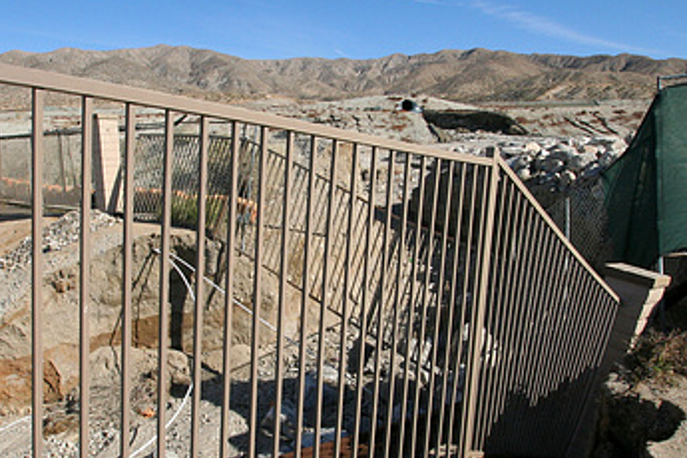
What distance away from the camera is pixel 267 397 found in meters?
7.77

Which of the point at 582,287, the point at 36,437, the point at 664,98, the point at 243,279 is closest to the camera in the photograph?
the point at 36,437

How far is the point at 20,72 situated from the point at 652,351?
4.18 meters

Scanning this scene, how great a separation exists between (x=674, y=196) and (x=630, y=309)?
324 cm

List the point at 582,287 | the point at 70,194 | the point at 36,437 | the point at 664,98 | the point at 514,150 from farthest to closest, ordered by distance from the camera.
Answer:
1. the point at 514,150
2. the point at 70,194
3. the point at 664,98
4. the point at 582,287
5. the point at 36,437

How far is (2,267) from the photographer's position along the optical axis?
8696mm

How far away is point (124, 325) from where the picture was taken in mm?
1514

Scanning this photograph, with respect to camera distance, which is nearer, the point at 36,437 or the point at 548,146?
the point at 36,437

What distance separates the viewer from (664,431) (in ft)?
12.4

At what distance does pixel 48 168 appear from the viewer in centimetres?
1275

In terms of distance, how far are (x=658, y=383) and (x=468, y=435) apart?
146 cm

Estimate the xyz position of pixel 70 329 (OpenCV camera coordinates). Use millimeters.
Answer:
(-3395, 1254, 8040)

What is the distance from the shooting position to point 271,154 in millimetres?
9472

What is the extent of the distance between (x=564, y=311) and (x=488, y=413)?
94cm

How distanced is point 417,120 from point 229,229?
1017 inches

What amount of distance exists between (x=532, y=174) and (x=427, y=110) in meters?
18.5

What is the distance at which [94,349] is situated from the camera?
325 inches

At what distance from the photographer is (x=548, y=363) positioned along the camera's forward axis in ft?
13.8

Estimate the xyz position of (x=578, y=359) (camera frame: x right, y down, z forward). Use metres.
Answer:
(1.60, 0.90, 4.57)

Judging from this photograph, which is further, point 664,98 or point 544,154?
point 544,154

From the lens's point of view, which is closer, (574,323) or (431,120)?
(574,323)

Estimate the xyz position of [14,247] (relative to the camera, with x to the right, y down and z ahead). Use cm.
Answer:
(-472, 28, 933)

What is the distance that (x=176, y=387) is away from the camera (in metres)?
8.25
